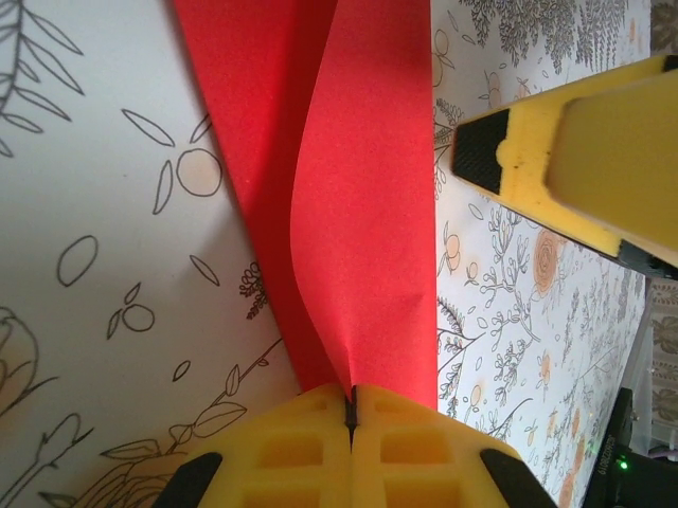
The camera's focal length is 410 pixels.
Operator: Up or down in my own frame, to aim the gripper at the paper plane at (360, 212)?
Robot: up
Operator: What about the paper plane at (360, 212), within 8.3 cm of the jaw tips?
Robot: yes
